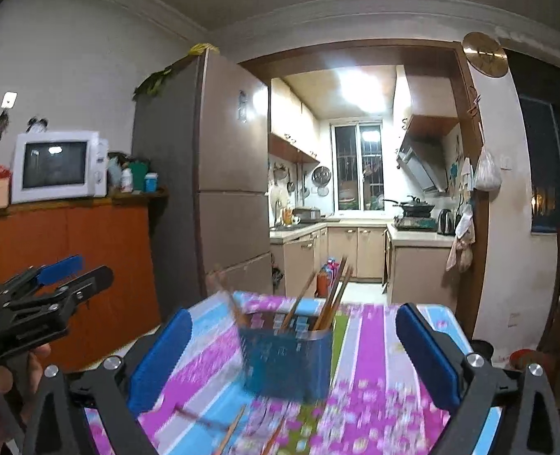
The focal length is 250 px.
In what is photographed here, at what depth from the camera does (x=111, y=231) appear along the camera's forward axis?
0.849m

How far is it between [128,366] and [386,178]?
378.3 cm

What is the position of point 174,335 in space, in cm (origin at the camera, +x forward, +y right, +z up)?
(9.4, -4.5, -4.5)

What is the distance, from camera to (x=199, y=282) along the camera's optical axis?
3.410 ft

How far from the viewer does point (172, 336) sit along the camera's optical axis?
93 millimetres

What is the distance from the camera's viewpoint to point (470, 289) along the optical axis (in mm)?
1230

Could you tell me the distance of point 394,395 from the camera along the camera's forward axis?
31.8 centimetres

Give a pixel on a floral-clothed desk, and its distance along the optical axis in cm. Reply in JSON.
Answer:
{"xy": [375, 338], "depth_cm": 51.9}

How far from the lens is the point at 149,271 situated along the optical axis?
1030 mm

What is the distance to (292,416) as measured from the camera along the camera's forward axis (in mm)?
305

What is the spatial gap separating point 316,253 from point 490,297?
186.2 centimetres

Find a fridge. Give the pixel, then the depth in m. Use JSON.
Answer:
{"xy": [227, 181], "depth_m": 1.141}

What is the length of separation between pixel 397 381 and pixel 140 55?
1972mm

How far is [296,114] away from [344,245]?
1.727 meters

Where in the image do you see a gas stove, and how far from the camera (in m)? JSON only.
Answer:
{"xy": [414, 222], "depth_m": 2.003}

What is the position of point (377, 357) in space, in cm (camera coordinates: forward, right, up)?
(43.9, 19.8, -26.6)

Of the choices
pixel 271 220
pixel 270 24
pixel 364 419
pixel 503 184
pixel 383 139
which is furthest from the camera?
pixel 383 139

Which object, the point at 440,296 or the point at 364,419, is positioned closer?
the point at 364,419

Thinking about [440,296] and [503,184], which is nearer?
[503,184]

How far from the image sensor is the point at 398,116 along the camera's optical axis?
2.302 meters

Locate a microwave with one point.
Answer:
(61,165)

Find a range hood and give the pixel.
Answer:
[420, 165]
